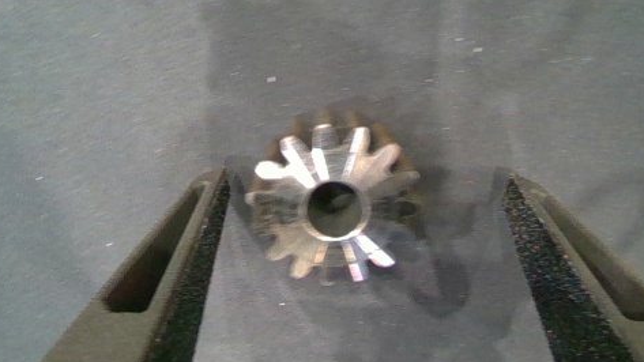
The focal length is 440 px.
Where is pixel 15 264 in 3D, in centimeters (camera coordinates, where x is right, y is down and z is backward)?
(-9.9, 2.7, -14.2)

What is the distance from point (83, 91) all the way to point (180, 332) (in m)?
0.080

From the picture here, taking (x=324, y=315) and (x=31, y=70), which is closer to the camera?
(x=31, y=70)

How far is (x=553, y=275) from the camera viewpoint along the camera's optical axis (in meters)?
0.094

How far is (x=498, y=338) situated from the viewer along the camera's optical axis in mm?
154

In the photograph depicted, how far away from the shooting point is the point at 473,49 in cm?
12.3

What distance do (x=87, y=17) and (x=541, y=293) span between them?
0.438 feet

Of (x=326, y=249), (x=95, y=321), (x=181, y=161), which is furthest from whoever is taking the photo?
(x=181, y=161)

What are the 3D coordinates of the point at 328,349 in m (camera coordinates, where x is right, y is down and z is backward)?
(0.002, 0.060, -0.155)

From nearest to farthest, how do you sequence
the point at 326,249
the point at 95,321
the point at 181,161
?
the point at 95,321 → the point at 326,249 → the point at 181,161

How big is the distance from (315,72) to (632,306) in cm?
9.2

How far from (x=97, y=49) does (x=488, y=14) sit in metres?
0.106

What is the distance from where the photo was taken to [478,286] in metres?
0.147

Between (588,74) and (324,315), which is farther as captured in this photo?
(324,315)

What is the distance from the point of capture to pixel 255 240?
0.140 meters

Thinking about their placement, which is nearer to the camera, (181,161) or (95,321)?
(95,321)

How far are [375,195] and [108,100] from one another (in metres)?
0.080

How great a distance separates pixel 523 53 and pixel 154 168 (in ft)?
0.364

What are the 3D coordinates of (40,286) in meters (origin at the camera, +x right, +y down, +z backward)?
(-0.093, 0.035, -0.144)

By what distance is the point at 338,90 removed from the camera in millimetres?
126

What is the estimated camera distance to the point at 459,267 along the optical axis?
0.145m

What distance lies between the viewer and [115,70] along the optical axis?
0.405 feet

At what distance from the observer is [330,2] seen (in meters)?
0.118
